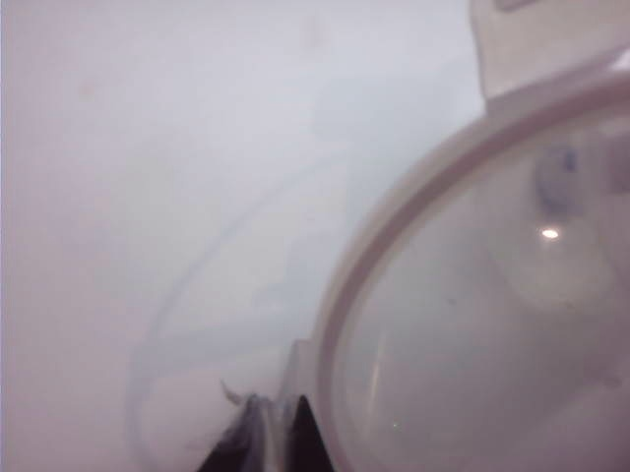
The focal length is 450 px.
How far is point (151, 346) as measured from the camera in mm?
172

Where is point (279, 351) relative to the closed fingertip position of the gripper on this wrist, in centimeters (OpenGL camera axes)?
(-1.0, -1.2, -10.1)

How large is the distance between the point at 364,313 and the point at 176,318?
83 millimetres

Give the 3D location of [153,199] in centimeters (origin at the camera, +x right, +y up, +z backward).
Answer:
(-6.7, 1.5, -17.7)

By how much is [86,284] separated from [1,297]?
26 millimetres

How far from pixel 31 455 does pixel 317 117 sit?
0.178 m

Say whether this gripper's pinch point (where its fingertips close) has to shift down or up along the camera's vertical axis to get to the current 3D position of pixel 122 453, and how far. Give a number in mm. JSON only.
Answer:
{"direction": "down", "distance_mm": 42}

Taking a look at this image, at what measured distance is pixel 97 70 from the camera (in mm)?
176

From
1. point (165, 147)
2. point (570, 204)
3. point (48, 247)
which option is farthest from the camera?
point (570, 204)

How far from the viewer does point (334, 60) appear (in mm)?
228

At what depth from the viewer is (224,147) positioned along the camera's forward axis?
0.193 meters

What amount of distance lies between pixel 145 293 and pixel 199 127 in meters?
0.072

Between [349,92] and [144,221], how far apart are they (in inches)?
4.76

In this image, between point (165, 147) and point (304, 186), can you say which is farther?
point (304, 186)

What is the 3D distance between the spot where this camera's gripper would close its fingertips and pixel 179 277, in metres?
0.099

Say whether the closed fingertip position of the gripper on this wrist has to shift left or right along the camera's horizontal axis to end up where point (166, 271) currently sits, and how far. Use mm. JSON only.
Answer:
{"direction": "left", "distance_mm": 53}

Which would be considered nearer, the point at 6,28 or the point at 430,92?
the point at 6,28

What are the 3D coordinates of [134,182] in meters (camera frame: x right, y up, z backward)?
(-0.074, 0.021, -0.175)

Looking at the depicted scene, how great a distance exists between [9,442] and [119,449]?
0.118 ft

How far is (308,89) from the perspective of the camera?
21.9cm

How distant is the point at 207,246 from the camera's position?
185 millimetres

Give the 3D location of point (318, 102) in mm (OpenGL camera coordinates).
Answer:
(-2, 66, -220)

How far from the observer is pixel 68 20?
173 mm

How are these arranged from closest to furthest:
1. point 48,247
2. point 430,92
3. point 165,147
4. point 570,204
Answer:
point 48,247, point 165,147, point 570,204, point 430,92

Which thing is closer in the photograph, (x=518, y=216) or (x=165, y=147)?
(x=165, y=147)

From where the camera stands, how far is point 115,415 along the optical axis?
0.165 metres

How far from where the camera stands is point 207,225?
18.6cm
